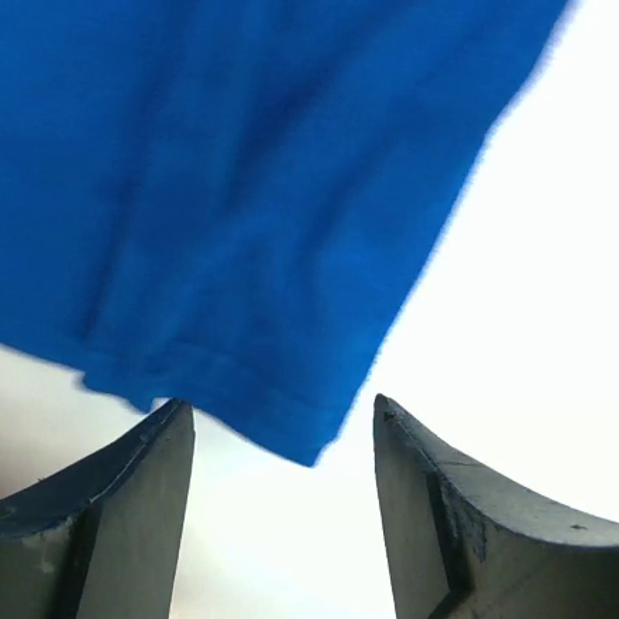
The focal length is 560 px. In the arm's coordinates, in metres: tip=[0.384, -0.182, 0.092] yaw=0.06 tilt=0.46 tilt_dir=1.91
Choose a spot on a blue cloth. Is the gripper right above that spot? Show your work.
Blue cloth: pixel (171, 198)
Where the gripper would land: (307, 316)
Offset right in the picture ≈ -0.048 m
Offset up in the picture ≈ 0.044 m
Picture right, in the arm's axes = (cos(yaw), sin(yaw)) = (cos(0.06), sin(0.06)) = (0.998, 0.060)
Picture up, in the arm's axes = (-sin(yaw), cos(yaw)) = (-0.060, 0.998)
Move = offset right · picture right + offset up · picture up = -0.048 · (0.998, 0.060) + 0.044 · (-0.060, 0.998) = (-0.051, 0.041) m
Target = tip + move = (0.384, -0.182) + (-0.051, 0.041) = (0.333, -0.141) m
Distance to move = √((-0.051)² + 0.041²) = 0.065 m
Lined up (within 0.02 m)? 0.065 ≥ 0.02, so no
